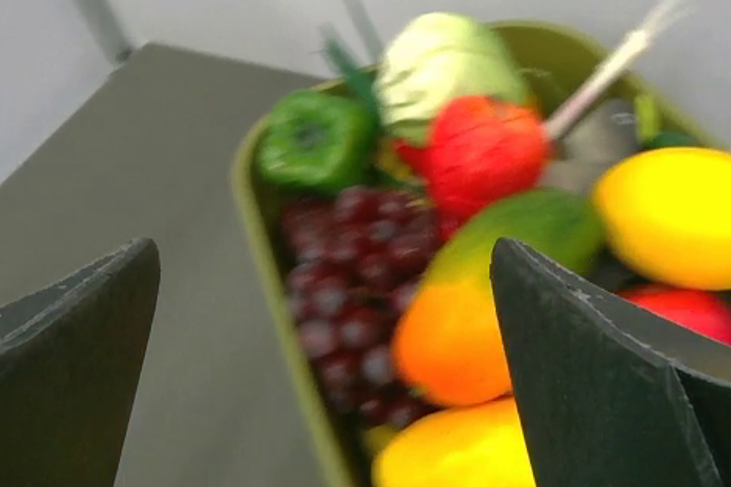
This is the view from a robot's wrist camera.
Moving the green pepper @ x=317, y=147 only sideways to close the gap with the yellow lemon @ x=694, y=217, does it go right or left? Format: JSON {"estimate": "right"}
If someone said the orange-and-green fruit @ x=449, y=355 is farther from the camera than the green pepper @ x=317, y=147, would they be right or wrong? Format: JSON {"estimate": "wrong"}
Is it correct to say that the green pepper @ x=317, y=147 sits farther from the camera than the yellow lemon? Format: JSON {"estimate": "yes"}
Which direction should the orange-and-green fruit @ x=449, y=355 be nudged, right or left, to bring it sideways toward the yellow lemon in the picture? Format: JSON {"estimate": "right"}
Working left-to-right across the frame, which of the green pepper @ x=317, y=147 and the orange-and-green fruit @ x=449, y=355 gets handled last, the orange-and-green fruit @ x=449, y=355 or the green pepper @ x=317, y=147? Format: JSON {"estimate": "the orange-and-green fruit"}
